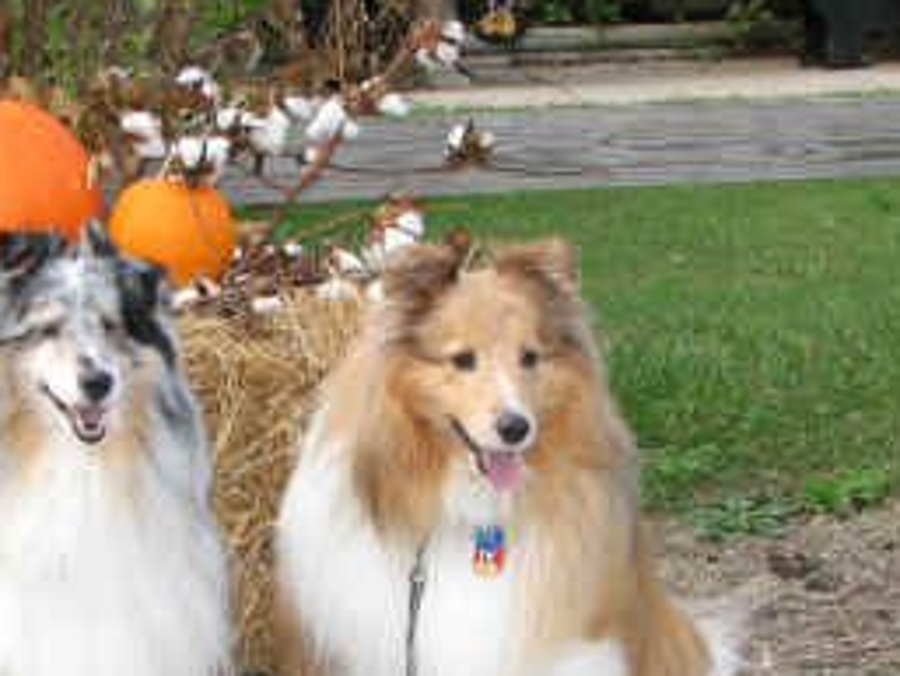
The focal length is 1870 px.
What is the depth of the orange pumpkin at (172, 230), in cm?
484.0
